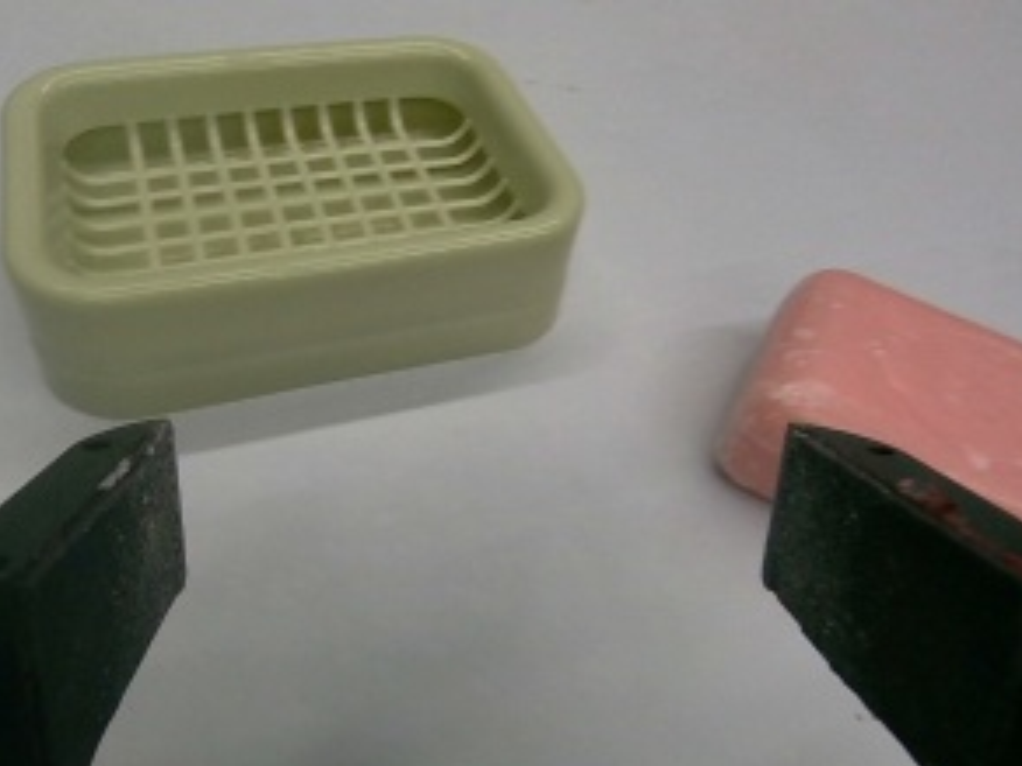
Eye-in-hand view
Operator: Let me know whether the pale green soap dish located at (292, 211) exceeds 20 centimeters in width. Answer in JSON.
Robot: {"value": false}
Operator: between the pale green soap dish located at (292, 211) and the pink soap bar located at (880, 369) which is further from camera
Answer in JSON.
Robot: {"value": "pale green soap dish"}
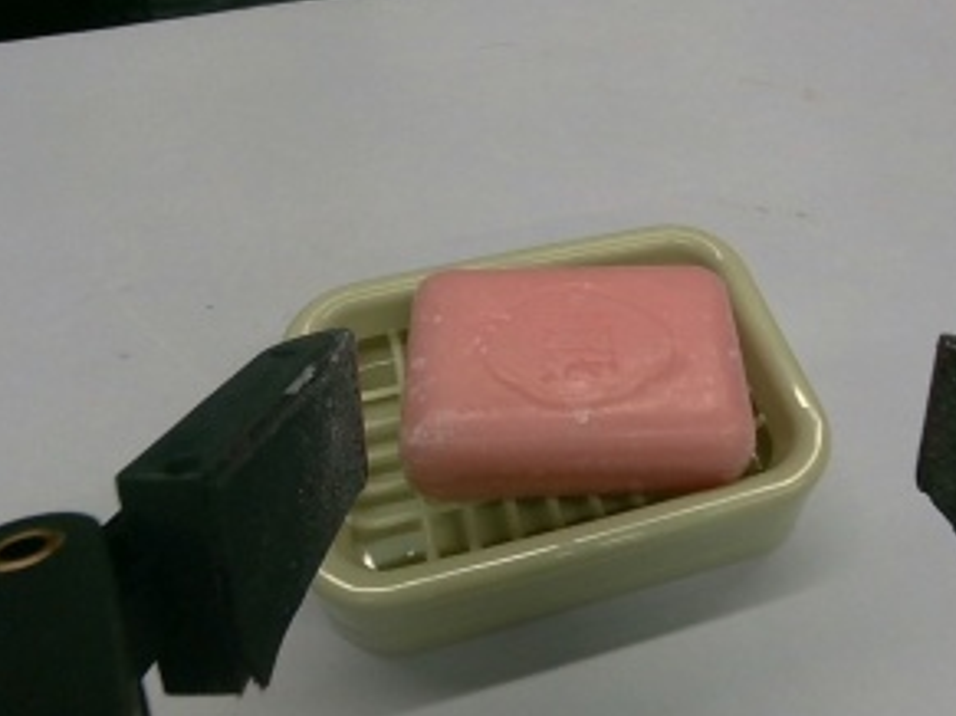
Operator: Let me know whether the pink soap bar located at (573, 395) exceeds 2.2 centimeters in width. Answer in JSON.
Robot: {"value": true}
